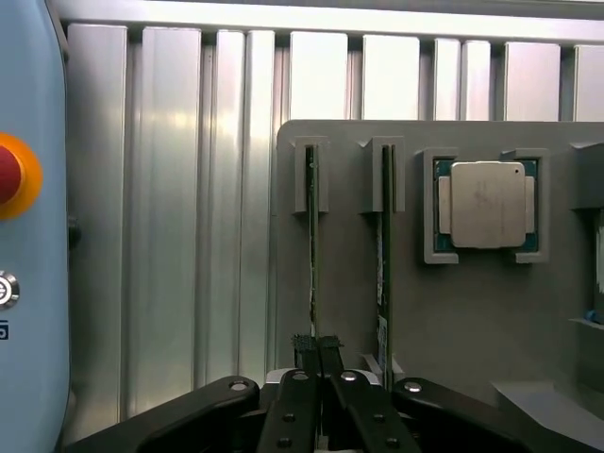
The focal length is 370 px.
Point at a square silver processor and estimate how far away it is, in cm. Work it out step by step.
Position in the image: (487, 189)
Opposite edges: (488, 161), (488, 248)
Span in the image = 248 - 161 = 87 px
Actual span ~ 4.3 cm
Distance from the camera = focal length * actual span / span in the image = 370 * 4.3 / 87 = 18.3 cm
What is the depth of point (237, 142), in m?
0.202
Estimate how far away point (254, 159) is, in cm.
20.2
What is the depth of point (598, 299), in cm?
19.2
